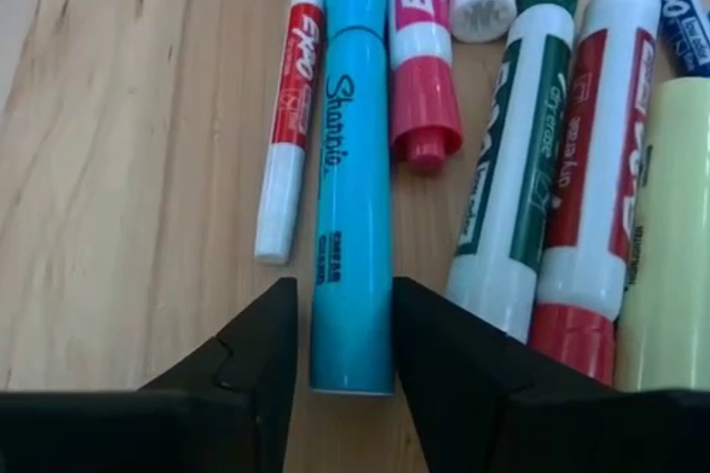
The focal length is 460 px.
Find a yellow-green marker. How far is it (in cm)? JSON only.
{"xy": [667, 318], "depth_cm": 9.3}
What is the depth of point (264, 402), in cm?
6.4
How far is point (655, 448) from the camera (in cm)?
3.7
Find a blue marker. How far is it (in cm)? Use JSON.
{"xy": [354, 268], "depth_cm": 9.9}
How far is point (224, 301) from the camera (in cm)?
11.6
